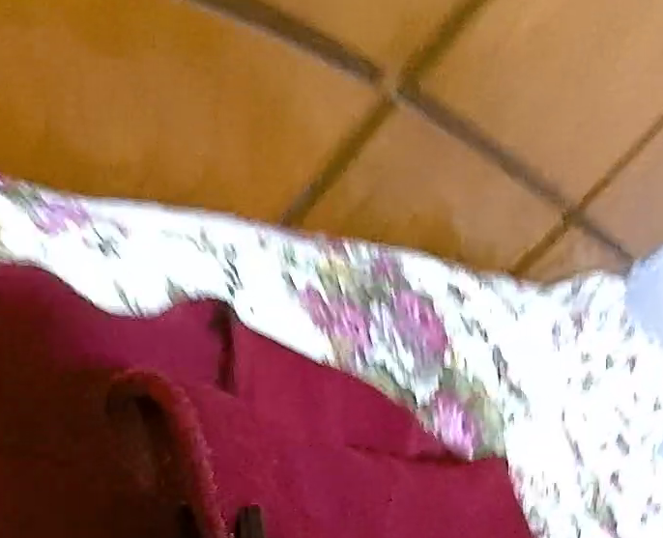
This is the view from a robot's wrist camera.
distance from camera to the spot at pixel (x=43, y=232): 27.2 cm.
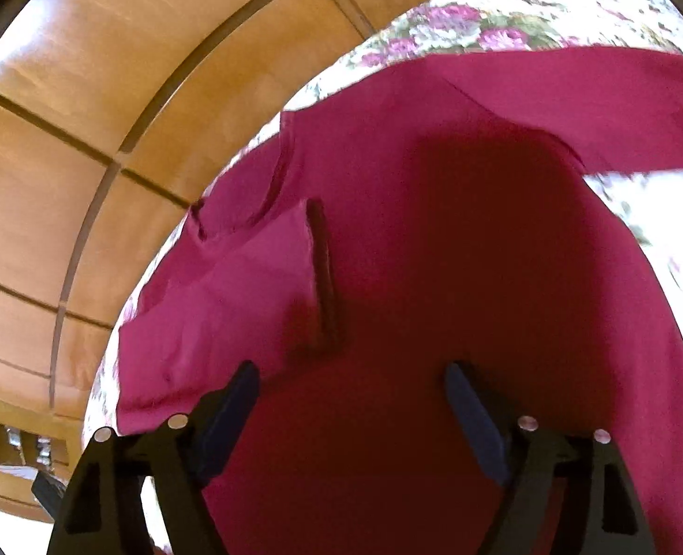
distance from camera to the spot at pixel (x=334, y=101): 20.2 cm.
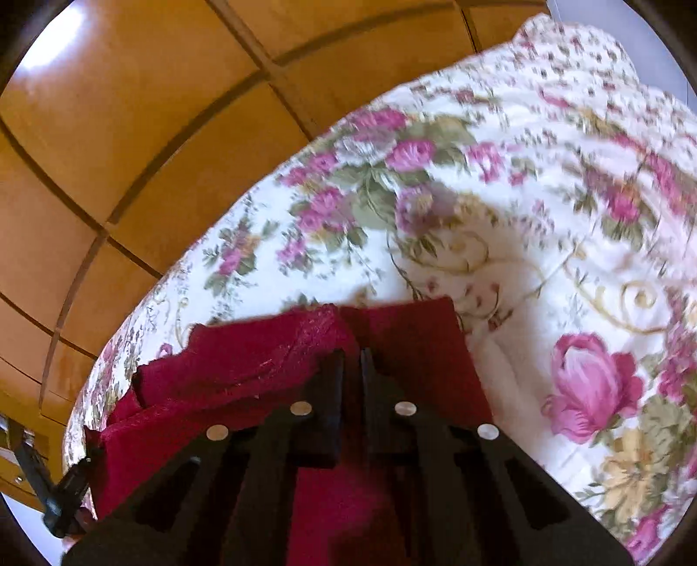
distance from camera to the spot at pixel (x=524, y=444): 8.8 cm.
